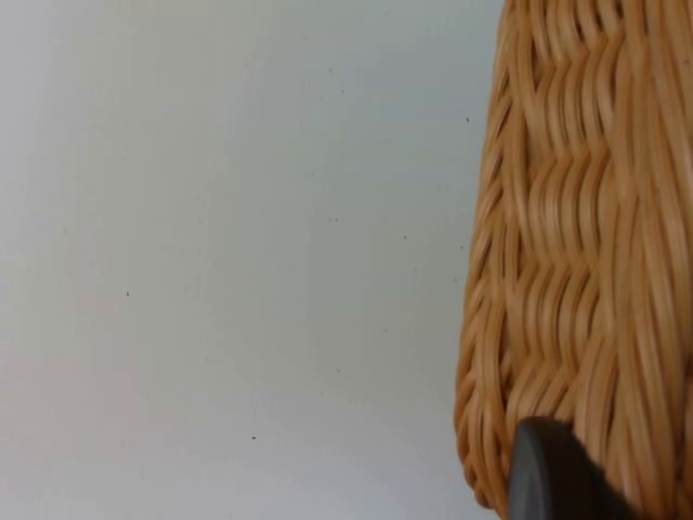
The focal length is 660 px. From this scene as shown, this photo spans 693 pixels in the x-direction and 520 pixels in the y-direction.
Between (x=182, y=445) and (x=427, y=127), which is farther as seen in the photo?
(x=427, y=127)

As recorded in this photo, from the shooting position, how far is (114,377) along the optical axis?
0.768ft

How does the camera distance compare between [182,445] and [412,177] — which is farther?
[412,177]

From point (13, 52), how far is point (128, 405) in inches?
5.10

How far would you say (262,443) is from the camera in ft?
0.83

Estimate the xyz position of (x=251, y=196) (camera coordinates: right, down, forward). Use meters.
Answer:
(-0.039, -0.030, 0.262)

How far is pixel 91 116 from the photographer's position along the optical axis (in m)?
0.24

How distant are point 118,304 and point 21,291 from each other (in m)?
0.03

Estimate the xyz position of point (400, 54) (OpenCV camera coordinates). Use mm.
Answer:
(22, -97, 297)

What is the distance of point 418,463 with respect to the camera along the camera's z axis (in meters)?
0.28

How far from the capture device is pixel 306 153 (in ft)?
0.90

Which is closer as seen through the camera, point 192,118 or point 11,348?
point 11,348

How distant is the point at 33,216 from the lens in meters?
0.23

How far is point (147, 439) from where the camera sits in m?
0.24

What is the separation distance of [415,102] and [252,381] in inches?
5.59

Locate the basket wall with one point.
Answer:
[574, 250]

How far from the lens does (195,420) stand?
24.4 cm

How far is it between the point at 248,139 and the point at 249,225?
0.114ft
